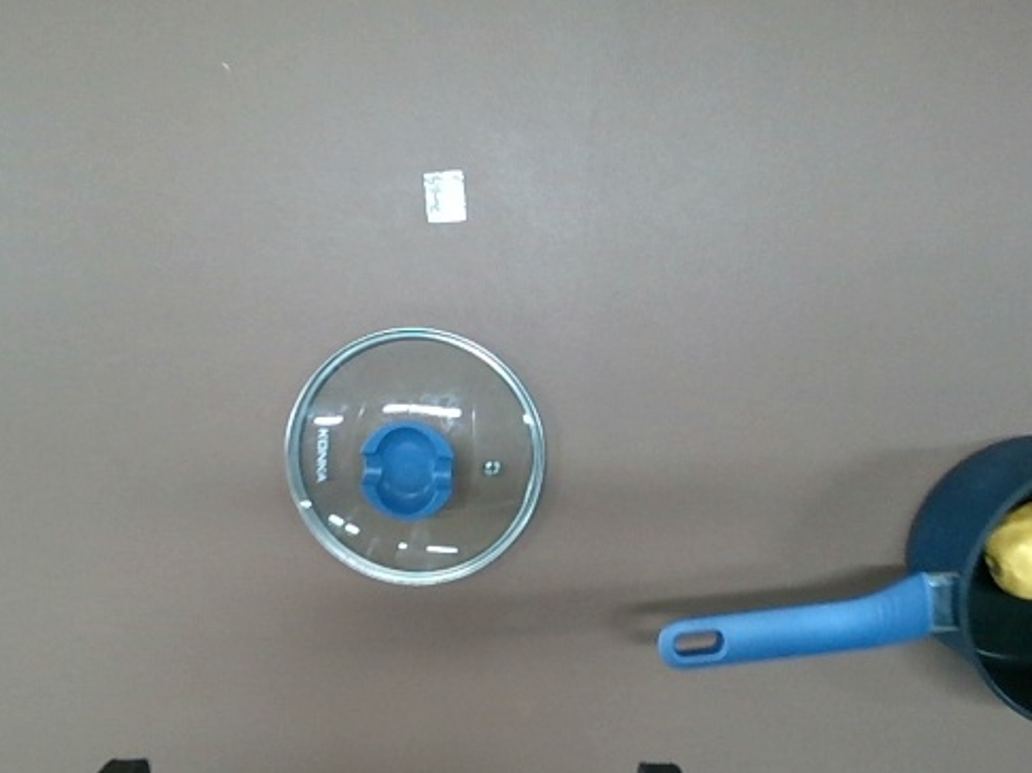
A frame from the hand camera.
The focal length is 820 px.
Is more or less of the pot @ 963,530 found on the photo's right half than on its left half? more
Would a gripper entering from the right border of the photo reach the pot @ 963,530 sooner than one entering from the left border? yes
